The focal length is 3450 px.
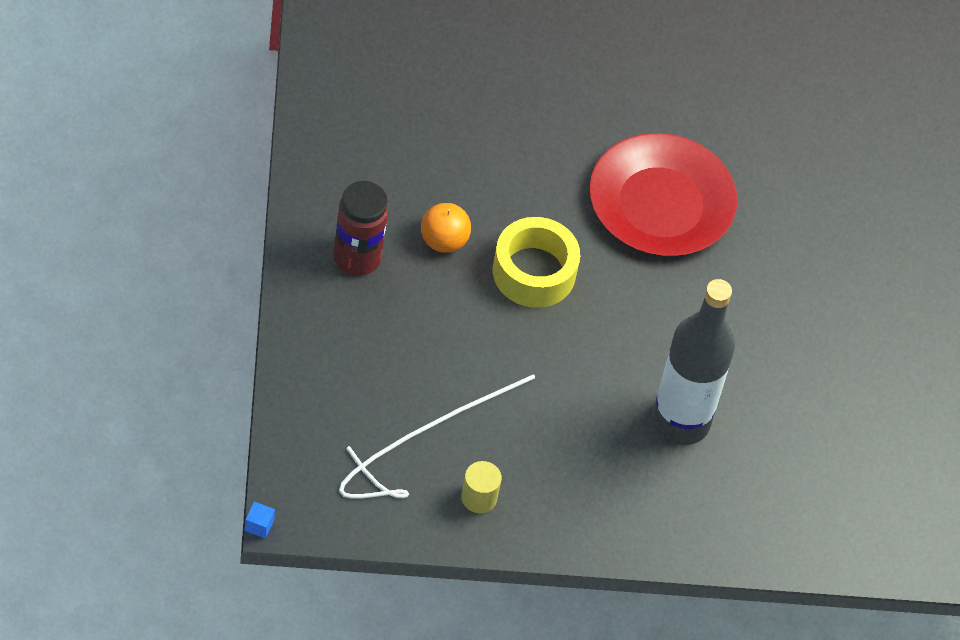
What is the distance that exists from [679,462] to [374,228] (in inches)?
19.00

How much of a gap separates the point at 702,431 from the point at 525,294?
0.292 m

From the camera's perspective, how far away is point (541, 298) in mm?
4406

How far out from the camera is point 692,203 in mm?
4532

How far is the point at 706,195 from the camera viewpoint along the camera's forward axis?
453.9cm

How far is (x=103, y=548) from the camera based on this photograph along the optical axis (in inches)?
192.41

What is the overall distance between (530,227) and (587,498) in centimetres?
38.0

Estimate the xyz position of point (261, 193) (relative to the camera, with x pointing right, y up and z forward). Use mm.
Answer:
(-333, 193, 5243)

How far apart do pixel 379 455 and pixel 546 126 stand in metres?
0.565

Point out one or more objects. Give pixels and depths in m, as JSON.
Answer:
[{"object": "cylinder", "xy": [481, 487], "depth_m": 4.213}, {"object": "jar", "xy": [360, 228], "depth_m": 4.325}]

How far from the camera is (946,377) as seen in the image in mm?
4430

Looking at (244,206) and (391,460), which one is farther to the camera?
(244,206)

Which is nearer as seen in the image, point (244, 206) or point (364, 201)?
point (364, 201)

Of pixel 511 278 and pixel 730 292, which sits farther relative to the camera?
pixel 511 278

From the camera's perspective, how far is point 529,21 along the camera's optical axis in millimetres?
4673

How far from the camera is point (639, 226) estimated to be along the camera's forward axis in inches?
177.31

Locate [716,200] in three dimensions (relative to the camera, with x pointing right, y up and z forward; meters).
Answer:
(0.311, 0.157, 4.530)

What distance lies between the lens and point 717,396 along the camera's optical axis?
13.981ft
